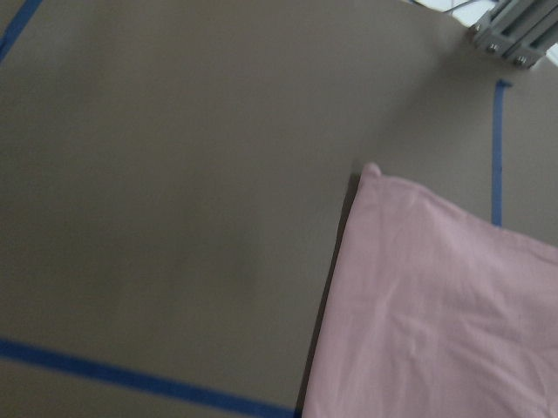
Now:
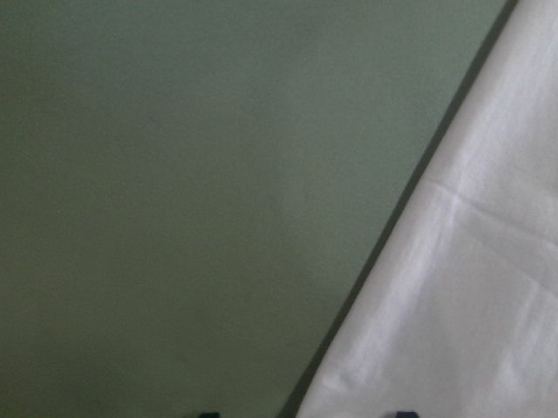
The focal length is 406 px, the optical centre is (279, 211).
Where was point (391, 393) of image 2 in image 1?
out of view
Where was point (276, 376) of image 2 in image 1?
out of view
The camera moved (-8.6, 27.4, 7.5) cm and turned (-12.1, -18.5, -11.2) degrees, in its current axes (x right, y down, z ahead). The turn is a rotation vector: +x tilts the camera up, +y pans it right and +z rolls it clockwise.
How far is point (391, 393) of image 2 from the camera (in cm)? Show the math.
Match in image 1: out of view, so can't triangulate
Estimated depth: about 14.9 cm
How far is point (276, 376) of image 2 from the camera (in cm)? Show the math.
Match in image 1: out of view, so can't triangulate
Estimated depth: about 15.3 cm
